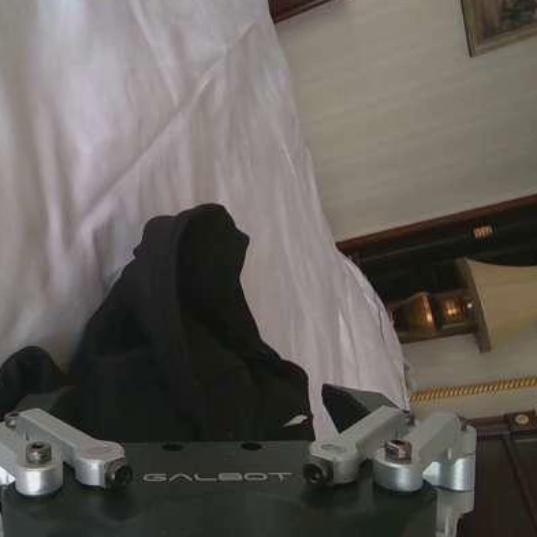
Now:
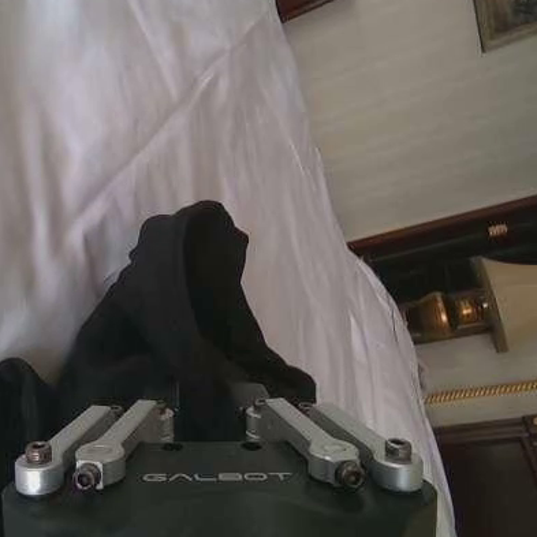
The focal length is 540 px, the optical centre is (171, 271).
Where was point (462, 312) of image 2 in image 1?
[447, 312]
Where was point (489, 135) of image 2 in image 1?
[476, 139]
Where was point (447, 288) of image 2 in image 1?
[433, 289]
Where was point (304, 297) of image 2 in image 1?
[295, 295]
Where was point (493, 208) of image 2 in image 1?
[479, 210]
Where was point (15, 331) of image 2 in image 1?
[33, 321]
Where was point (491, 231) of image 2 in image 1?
[476, 233]
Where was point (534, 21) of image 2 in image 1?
[521, 26]
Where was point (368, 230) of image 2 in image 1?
[357, 230]
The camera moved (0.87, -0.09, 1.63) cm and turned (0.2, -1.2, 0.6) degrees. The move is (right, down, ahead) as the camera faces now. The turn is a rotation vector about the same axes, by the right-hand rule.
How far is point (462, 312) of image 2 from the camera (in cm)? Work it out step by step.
Match in image 1: (447, 312)
Lens distortion: small
With the camera's turn undone = (447, 312) rotated by (-0.2, 1.2, -0.6) degrees = (462, 311)
Shift in y = 311 - 312 = -1 px, too small to triangulate
Depth ≈ 237.8 cm
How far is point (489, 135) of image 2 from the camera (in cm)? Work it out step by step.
Match in image 1: (476, 139)
Lens distortion: small
With the camera's turn undone = (476, 139) rotated by (-0.2, 1.2, -0.6) degrees = (489, 136)
Shift in y = 136 - 135 = 1 px, too small to triangulate
Depth ≈ 317.6 cm
